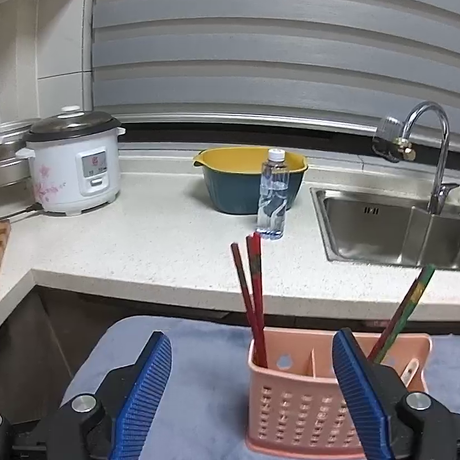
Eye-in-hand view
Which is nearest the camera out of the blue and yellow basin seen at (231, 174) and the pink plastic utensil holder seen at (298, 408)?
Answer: Should be the pink plastic utensil holder.
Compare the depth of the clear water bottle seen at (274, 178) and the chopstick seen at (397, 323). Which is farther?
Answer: The clear water bottle is further away.
